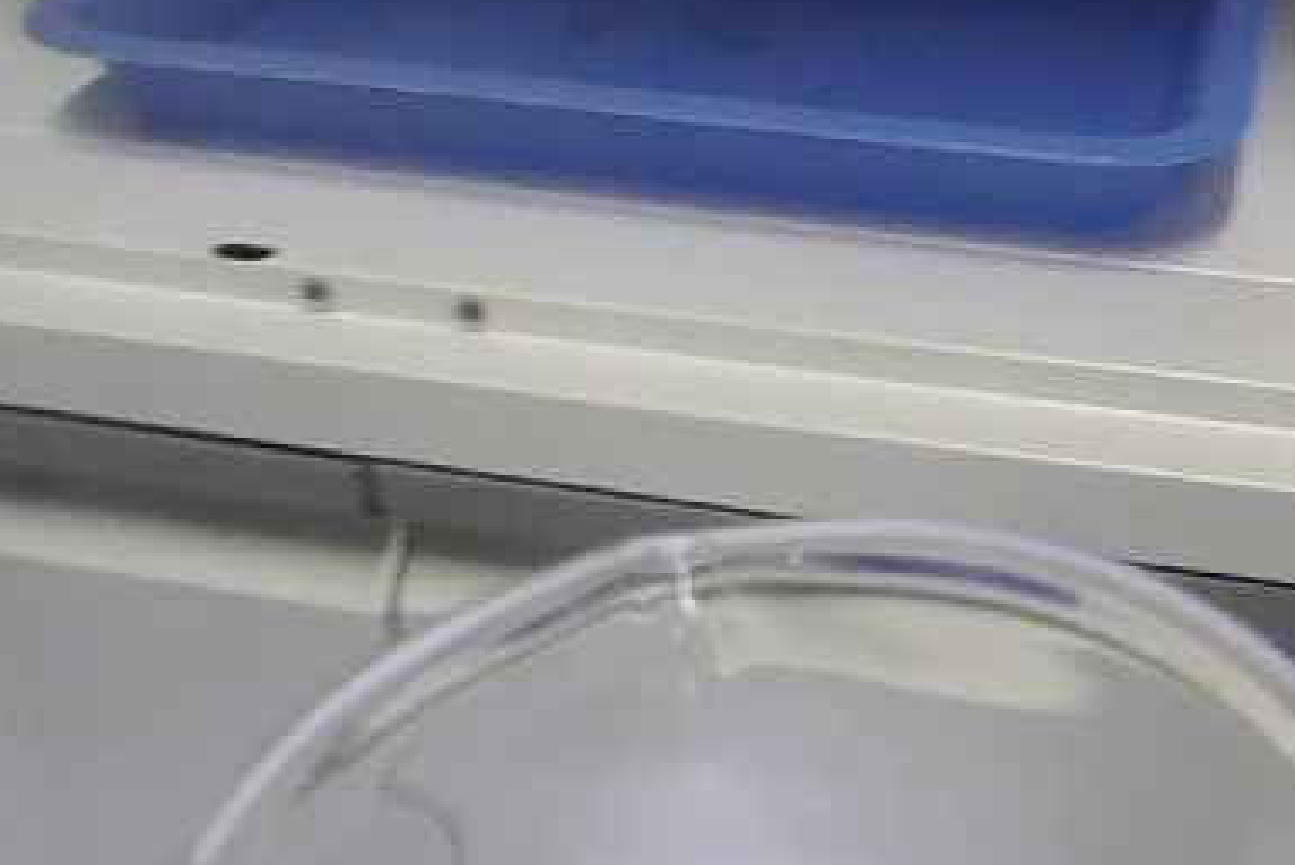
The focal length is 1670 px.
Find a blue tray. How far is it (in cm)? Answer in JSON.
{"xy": [981, 45], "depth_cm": 52.5}
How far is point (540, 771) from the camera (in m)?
0.11
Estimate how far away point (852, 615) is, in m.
0.11
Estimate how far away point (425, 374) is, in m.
0.39
